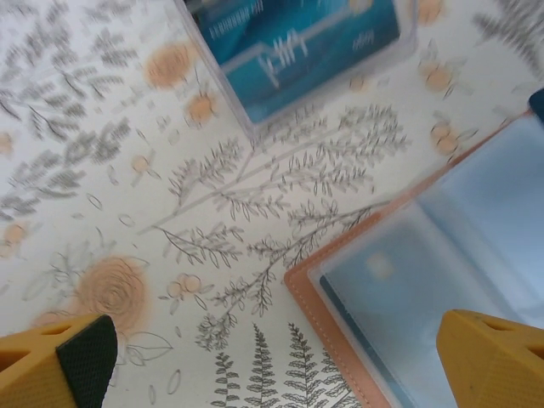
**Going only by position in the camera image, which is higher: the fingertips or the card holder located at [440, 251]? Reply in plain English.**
In the camera image, the card holder located at [440, 251] appears higher than the fingertips.

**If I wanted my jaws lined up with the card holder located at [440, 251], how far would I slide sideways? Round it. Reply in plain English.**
I'd say 0.08 m to the right.

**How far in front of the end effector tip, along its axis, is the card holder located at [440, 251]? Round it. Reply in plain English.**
0.06 m or so.

